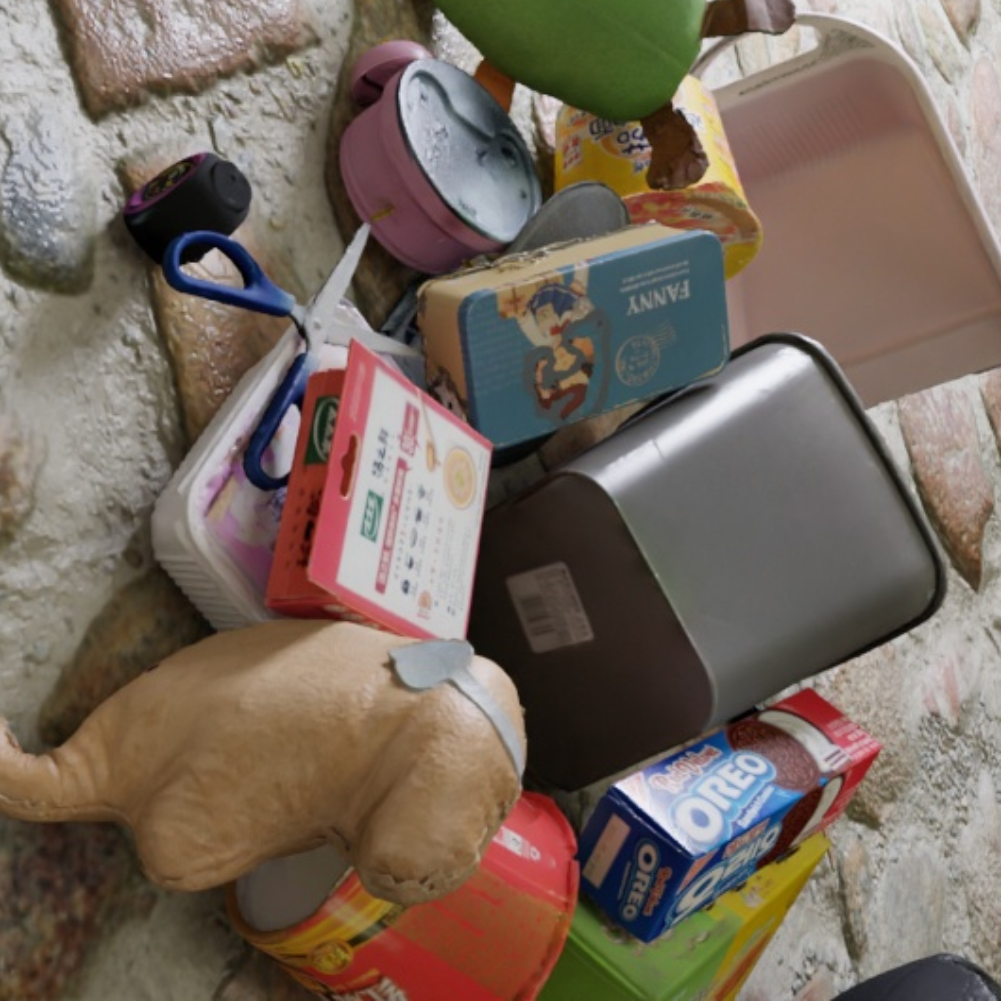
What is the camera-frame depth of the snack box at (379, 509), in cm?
78.9
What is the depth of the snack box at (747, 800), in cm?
87.3
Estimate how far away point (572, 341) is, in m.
0.91
